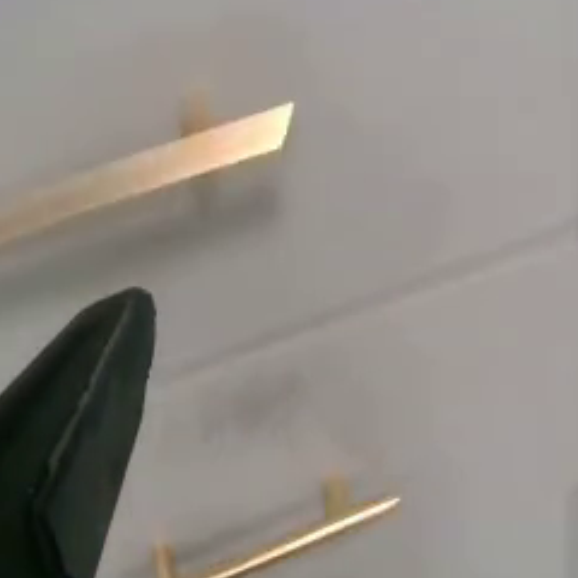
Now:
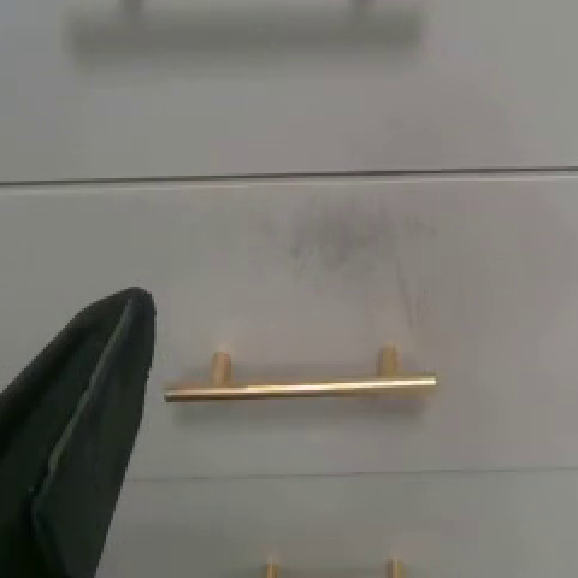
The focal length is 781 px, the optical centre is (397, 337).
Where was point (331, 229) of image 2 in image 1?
[240, 406]
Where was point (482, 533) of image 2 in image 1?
[457, 577]
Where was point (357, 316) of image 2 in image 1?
[289, 464]
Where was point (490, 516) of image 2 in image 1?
[460, 562]
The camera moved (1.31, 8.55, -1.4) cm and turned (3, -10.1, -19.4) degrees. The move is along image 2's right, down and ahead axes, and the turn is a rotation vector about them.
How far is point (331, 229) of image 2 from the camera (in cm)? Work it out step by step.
Same point in image 1: (240, 406)
Lens distortion: small
Corrected for the turn = (240, 406) rotated by (-3, 10.1, 19.4) degrees = (356, 412)
Parallax in y = 412 - 229 = 183 px
Pixels from centre = 412 - 337 = 75 px
Depth = (focal length × move down - pixels from centre × move ahead) / parallax = (781 × 8.55 - 75 × (-1.4)) / 183 = (6677.55 - (-105)) / 183 = 6782.55 / 183 = 37.1 cm
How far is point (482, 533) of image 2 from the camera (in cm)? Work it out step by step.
Same point in image 1: (457, 577)
Lens distortion: small
Corrected for the turn = (457, 577) rotated by (-3, 10.1, 19.4) degrees = (504, 657)
Parallax in y = 657 - 533 = 124 px
Pixels from centre = 657 - 337 = 320 px
Depth = (focal length × move down - pixels from centre × move ahead) / parallax = (781 × 8.55 - 320 × (-1.4)) / 124 = (6677.55 - (-448)) / 124 = 7125.55 / 124 = 57.5 cm
